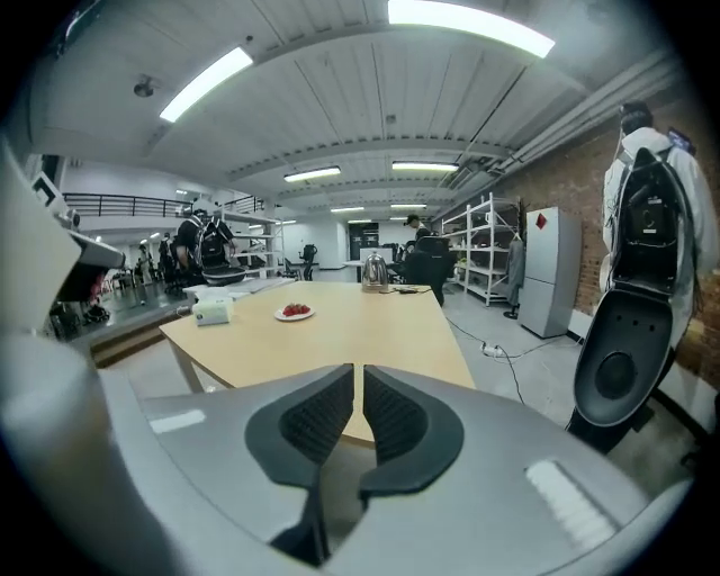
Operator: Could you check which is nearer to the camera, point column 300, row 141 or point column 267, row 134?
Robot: point column 267, row 134
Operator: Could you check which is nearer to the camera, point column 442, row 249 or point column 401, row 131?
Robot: point column 442, row 249
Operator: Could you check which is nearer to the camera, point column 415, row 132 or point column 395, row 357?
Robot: point column 395, row 357
